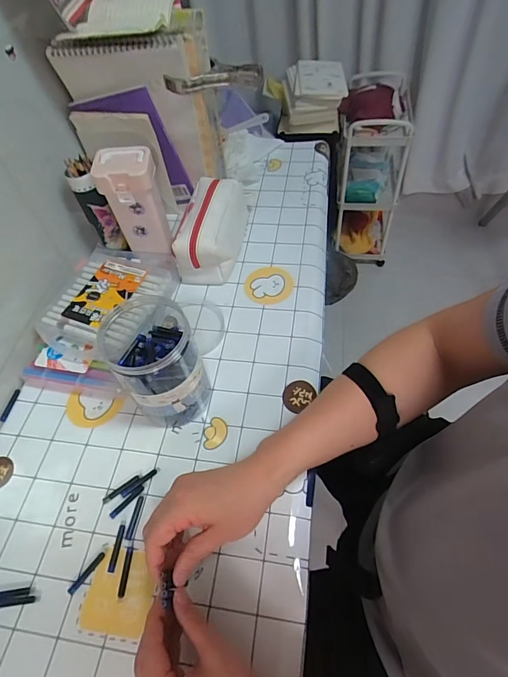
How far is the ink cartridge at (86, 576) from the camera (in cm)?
42.3
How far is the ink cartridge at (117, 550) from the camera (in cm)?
43.4
